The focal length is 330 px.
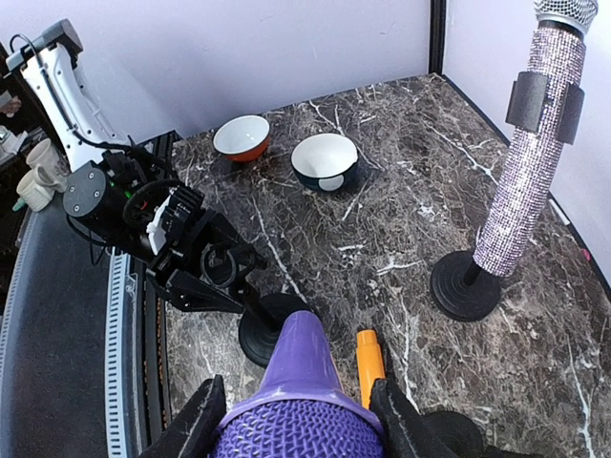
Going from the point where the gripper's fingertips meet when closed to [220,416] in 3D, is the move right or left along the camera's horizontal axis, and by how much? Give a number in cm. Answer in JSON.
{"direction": "left", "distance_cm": 2.2}

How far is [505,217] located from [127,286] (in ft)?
1.878

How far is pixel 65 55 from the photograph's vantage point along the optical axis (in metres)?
0.312

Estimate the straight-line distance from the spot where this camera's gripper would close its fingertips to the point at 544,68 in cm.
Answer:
23.3

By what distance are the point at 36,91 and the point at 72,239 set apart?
1.446 ft

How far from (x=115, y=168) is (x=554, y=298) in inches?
25.01

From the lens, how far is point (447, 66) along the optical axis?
72.7 cm

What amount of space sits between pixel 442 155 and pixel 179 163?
0.560 m

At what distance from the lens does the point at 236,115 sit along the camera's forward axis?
2.633 ft

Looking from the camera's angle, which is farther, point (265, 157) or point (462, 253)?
point (265, 157)

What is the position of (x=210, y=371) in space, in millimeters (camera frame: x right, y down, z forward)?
(-123, 203, 429)

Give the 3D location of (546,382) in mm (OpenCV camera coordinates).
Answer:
(342, 208, 323)

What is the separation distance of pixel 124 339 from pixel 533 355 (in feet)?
2.064

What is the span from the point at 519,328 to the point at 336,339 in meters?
0.267

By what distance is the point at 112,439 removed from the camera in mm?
380

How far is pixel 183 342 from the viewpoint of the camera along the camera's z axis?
18.19 inches

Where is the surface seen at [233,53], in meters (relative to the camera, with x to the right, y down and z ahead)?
(-0.144, -0.404, 0.670)

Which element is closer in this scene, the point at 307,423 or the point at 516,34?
the point at 307,423

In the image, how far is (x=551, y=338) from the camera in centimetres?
35.3

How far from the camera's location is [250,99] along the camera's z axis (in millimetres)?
775

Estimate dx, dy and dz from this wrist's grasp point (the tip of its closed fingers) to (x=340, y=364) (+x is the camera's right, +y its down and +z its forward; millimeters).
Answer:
(58, 127, 312)

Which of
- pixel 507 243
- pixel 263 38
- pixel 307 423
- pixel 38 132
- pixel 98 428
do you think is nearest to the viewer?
pixel 307 423

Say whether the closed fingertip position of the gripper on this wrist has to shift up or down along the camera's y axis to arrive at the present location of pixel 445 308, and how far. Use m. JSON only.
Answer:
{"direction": "down", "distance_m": 0.056}

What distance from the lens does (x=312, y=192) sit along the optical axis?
22.88 inches

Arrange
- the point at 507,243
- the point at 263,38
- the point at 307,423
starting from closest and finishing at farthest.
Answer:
the point at 307,423 → the point at 507,243 → the point at 263,38

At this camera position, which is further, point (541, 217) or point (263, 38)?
point (263, 38)

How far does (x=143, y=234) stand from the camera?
13.04 inches
